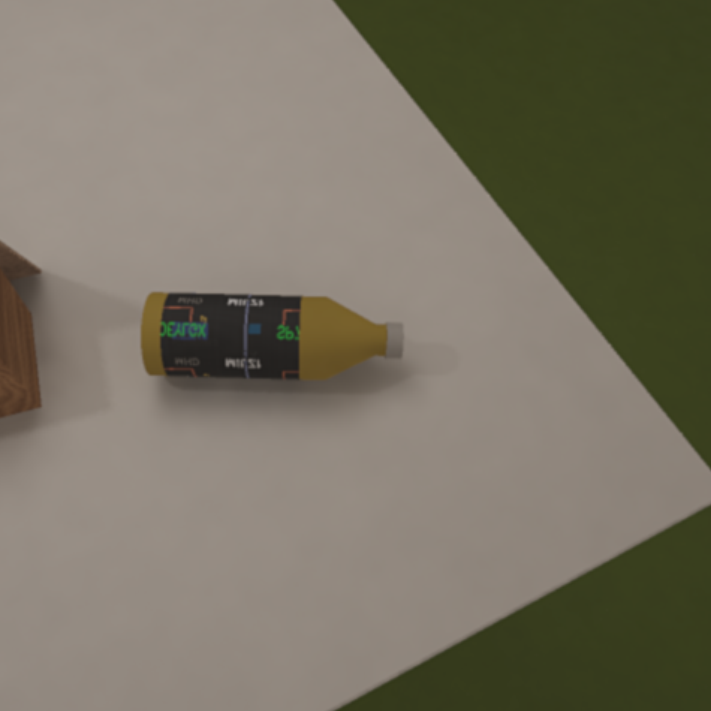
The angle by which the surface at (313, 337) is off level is 30°.
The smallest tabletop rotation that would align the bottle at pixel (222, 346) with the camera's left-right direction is 0°.
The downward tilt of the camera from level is 60°.
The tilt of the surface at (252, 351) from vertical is 40°.
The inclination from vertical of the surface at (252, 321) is 80°.
